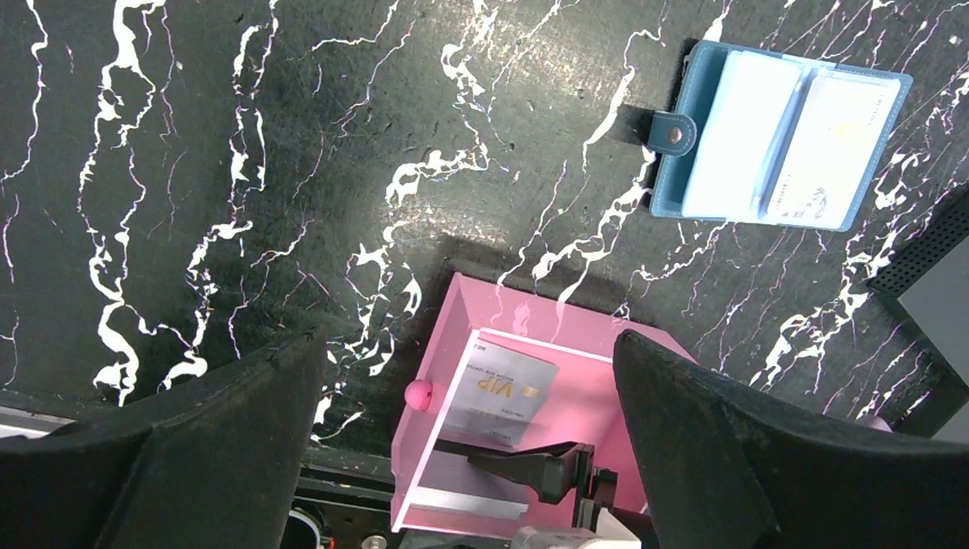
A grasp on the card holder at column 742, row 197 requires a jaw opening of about 10.2cm.
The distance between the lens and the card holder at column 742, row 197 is 31.6cm.
